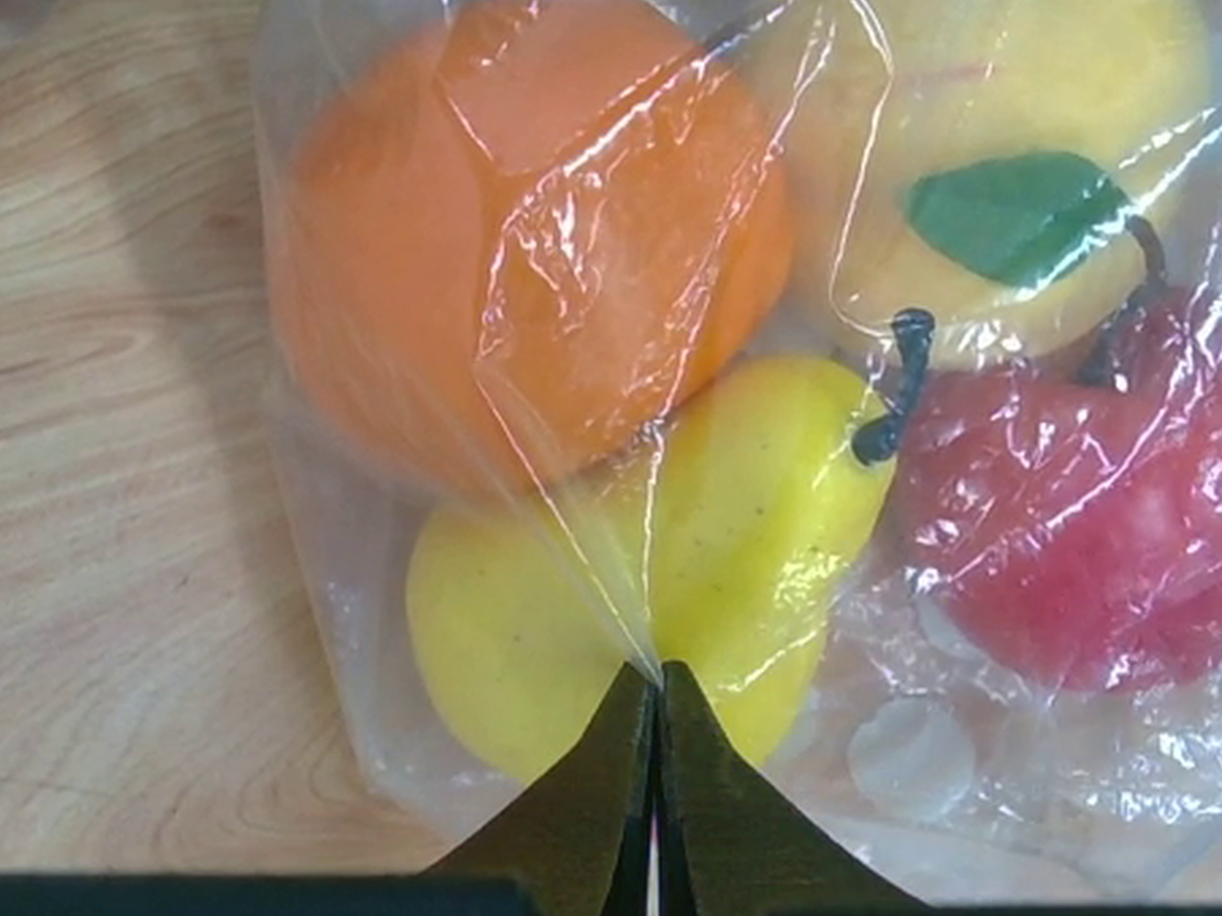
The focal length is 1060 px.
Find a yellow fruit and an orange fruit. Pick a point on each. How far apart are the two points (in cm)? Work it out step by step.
Yellow fruit: pixel (703, 554), depth ≈ 14.0 cm
Orange fruit: pixel (532, 215), depth ≈ 13.2 cm
Gap across the image ≈ 4.8 cm
Depth gap = 14.0 - 13.2 = 0.8 cm
Distance = sqrt(gap across the image^2 + depth gap^2) = sqrt(4.8^2 + 0.8^2) = 4.9 cm
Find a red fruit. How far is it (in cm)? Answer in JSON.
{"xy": [1123, 532], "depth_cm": 16.7}
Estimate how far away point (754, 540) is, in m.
0.138
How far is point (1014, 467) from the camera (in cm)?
16.7
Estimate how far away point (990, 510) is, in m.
0.170
